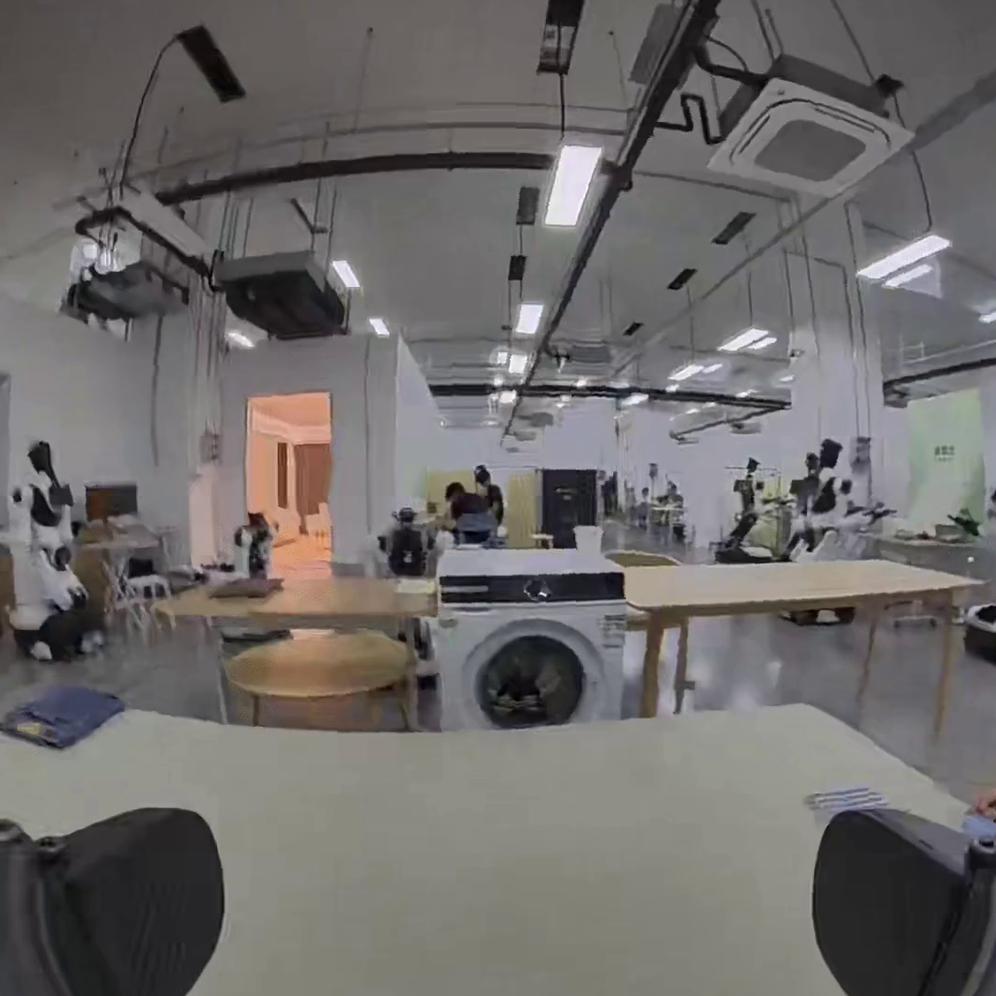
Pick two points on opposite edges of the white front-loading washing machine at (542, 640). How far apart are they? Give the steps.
Actual size ≈ 58.2 cm
Edges: (435, 637), (622, 643)
Apparent size = √((622 − 435)² + (643 − 637)²) = 187 px
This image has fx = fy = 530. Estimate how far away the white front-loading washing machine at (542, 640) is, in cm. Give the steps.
Depth = focal length × actual size ÷ apparent size = 530 × 58.2 ÷ 187 = 165.0 cm
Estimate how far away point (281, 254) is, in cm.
446.0
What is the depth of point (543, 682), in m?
1.669
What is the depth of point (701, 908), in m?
0.556
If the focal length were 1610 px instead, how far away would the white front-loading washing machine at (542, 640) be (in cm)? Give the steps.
Depth = focal length × actual size ÷ apparent size = 1610 × 58.2 ÷ 187 = 501.1 cm
